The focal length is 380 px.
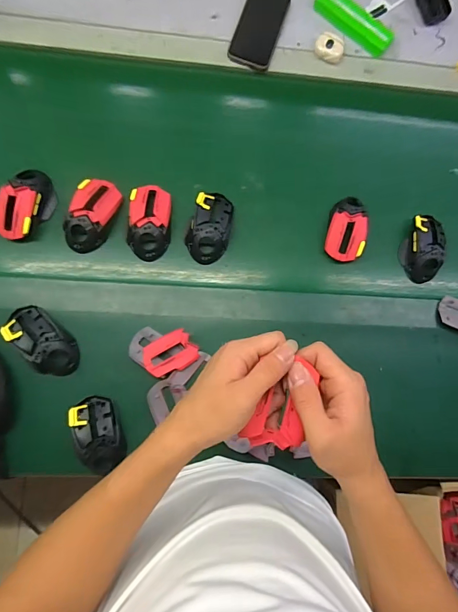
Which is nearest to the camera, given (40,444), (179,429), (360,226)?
(179,429)

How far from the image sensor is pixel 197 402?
0.288 metres

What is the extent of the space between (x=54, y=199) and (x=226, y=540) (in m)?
0.563

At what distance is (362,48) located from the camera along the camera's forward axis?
2.315 feet

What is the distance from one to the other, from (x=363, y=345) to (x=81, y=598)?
0.498 metres

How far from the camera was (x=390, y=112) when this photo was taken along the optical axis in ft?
2.381

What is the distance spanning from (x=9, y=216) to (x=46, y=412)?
299 millimetres

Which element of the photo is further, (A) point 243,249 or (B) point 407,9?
(B) point 407,9

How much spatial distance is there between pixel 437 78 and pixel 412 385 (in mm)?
565

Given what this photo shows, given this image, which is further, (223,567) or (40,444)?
(40,444)

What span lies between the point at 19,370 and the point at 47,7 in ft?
1.952

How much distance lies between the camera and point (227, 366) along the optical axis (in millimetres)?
293

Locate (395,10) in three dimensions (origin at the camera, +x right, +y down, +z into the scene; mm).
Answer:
(313, -547, 728)

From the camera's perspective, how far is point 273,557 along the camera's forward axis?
0.306m

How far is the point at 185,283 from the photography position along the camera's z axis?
61.8 cm

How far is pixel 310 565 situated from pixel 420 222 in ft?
1.813

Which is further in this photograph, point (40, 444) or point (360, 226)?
point (360, 226)

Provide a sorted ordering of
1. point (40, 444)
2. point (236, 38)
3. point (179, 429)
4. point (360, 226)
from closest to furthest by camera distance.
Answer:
point (179, 429) < point (40, 444) < point (360, 226) < point (236, 38)

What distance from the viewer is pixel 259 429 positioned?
0.987ft

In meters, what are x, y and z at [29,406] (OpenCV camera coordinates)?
(-0.295, 0.151, 0.566)

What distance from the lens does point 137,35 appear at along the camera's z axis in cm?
69.3

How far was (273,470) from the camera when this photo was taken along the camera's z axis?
0.501m

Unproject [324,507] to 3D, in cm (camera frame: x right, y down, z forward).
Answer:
(12.2, 25.7, 45.5)
